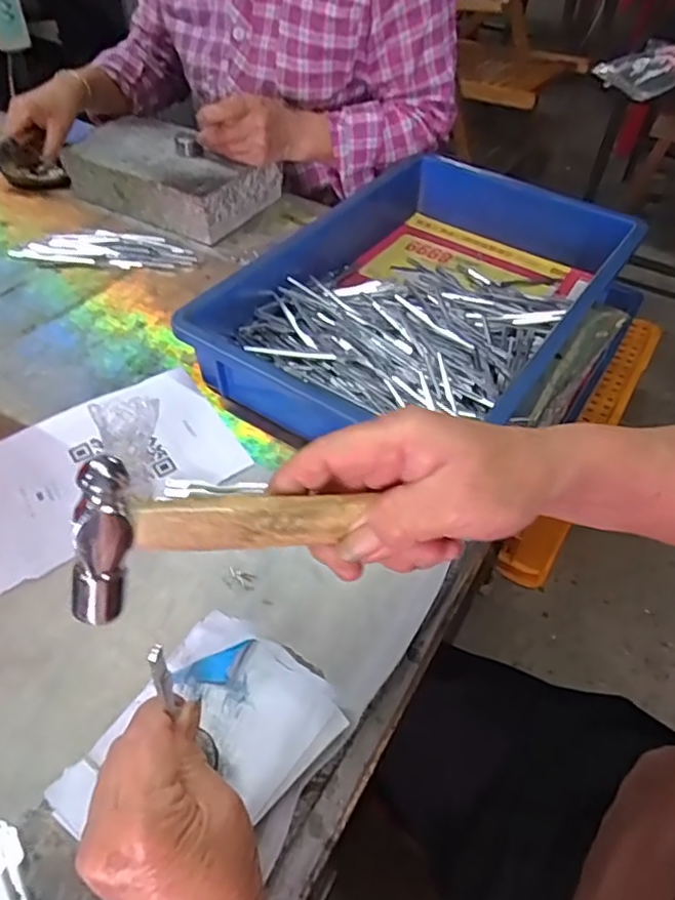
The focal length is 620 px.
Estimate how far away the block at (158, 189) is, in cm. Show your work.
Edge pixels: (79, 144), (261, 211)
Actual span: about 25.6 cm
Span in the image = sqrt((261 - 79)^2 + (211 - 144)^2) = 194 px
Distance = focal length * actual span / span in the image = 620 * 25.6 / 194 = 81.8 cm
